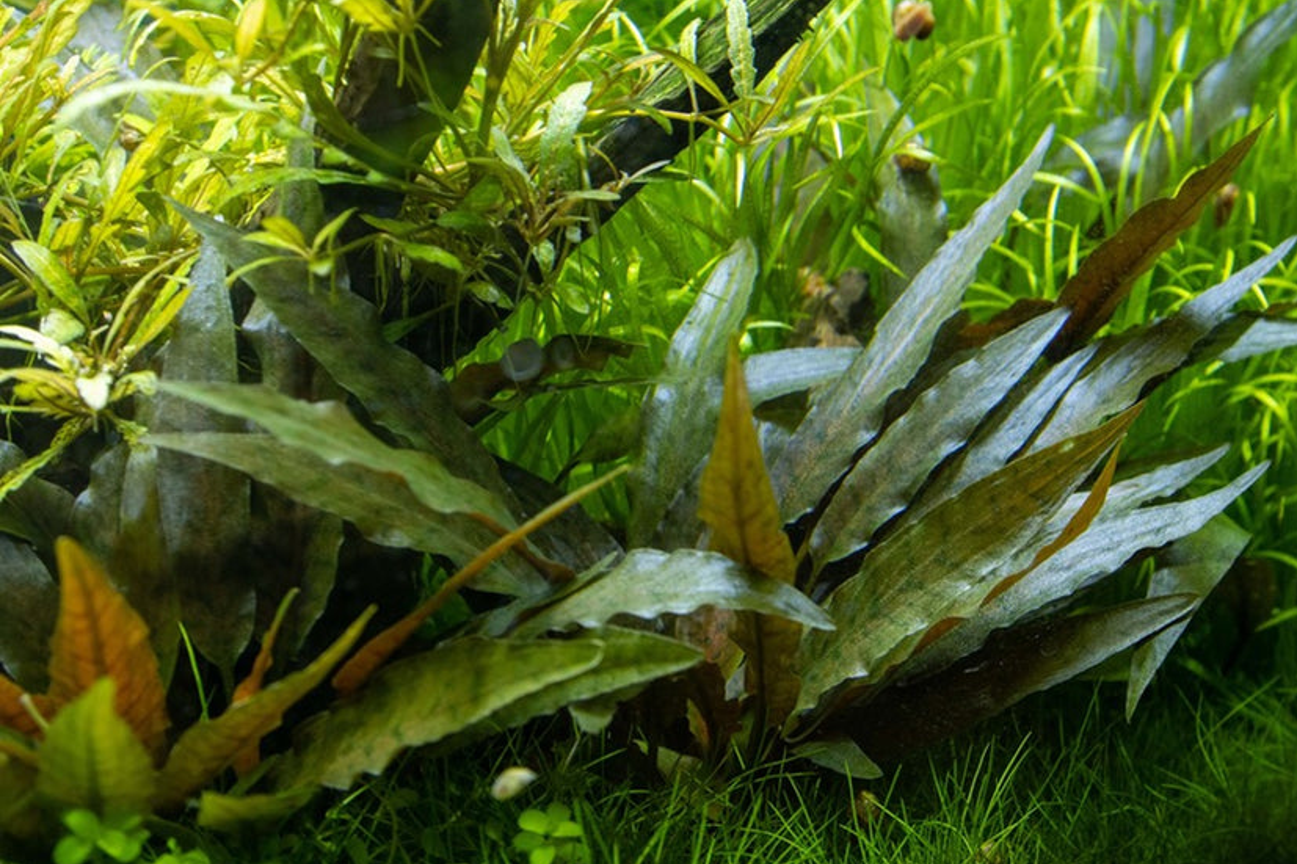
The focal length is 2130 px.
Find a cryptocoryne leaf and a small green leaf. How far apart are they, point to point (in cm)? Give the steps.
Cryptocoryne leaf: pixel (201, 482), depth ~ 47.0 cm
Small green leaf: pixel (891, 353), depth ~ 50.8 cm
Difference in the image plane ~ 15.7 cm
Depth difference = 50.8 - 47.0 = 3.8 cm
Straight-line distance = sqrt(difference in the image plane**2 + depth difference**2) = sqrt(15.7**2 + 3.8**2) = 16.2 cm
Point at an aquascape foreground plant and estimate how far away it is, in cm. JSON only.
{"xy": [932, 500], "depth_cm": 50.8}
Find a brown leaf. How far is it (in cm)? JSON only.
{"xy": [752, 543], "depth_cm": 44.7}
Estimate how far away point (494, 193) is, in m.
0.483
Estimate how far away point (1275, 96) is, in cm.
60.1
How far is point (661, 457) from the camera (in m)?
0.505
